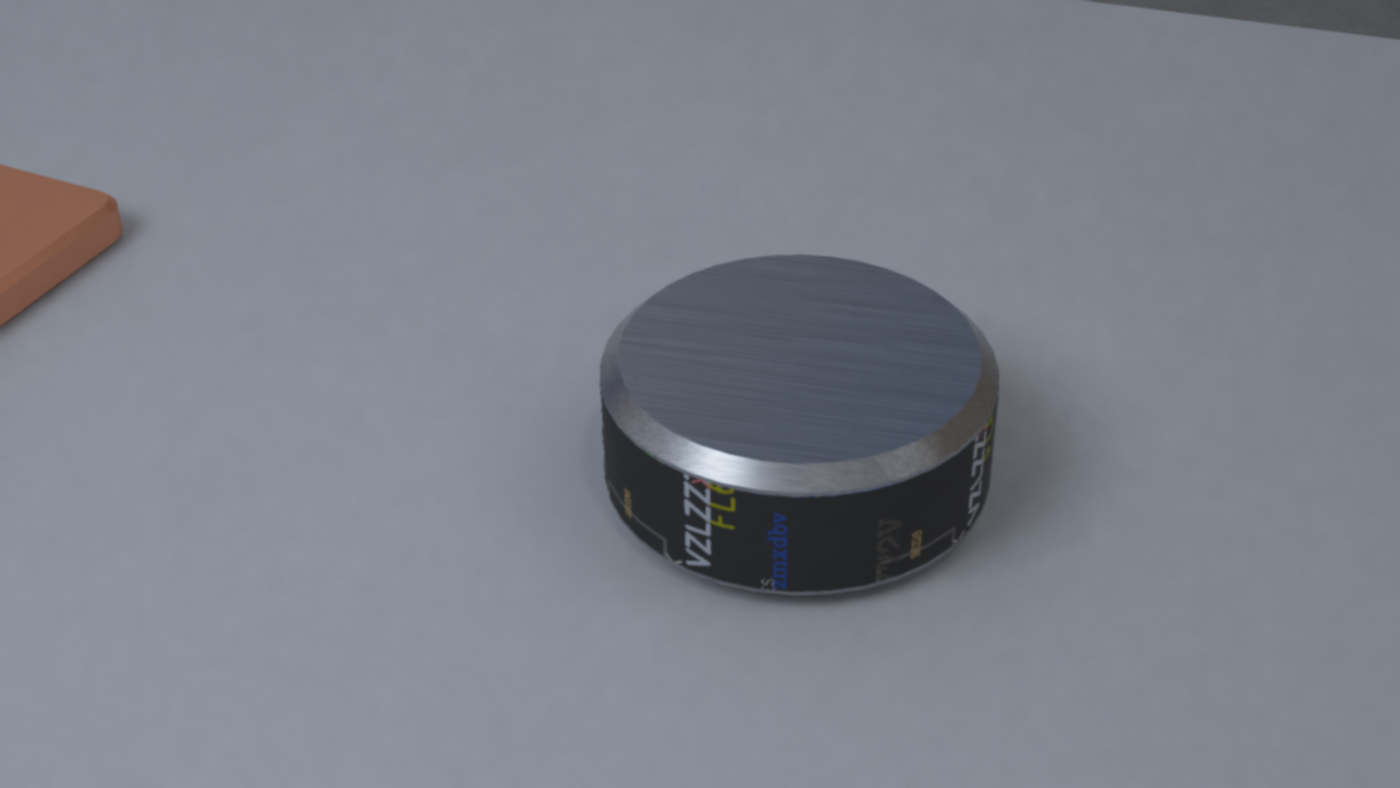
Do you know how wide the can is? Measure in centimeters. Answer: 8.1
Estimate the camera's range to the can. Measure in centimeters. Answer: 38.7
